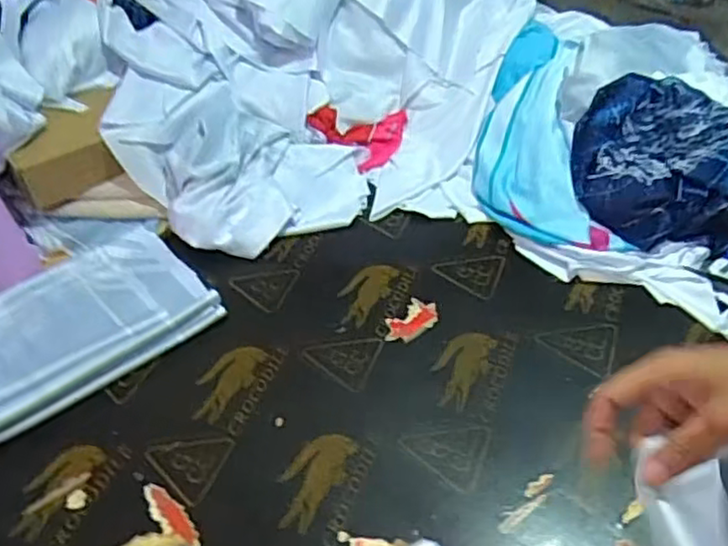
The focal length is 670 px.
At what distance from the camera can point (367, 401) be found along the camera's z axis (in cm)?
69.2

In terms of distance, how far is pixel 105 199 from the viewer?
91.4 cm

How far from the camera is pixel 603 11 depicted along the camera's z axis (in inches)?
38.17

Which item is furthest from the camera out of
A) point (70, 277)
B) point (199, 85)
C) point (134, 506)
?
point (199, 85)

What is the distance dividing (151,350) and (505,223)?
455mm

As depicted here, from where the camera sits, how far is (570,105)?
837 millimetres

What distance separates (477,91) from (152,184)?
0.473 meters

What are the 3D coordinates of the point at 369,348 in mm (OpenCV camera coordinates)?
(6, 85, 744)

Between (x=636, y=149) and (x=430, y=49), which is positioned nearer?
(x=636, y=149)

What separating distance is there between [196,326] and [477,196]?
40.2cm

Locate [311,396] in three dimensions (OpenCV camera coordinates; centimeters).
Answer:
(-5.6, 13.3, 70.9)

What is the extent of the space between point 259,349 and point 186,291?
13.8cm

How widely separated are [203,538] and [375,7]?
0.742 meters

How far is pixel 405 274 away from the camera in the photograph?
0.829 metres

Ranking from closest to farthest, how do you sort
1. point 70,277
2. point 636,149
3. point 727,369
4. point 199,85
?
point 727,369
point 636,149
point 70,277
point 199,85

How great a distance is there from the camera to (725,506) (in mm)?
370

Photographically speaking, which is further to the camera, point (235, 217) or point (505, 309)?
point (235, 217)

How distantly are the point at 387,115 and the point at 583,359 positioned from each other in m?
0.498

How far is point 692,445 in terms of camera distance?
0.393 metres

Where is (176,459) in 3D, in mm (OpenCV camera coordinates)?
(-187, 188, 661)

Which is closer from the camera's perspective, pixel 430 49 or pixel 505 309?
pixel 505 309

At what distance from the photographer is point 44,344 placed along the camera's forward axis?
769mm

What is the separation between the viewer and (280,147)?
965 millimetres
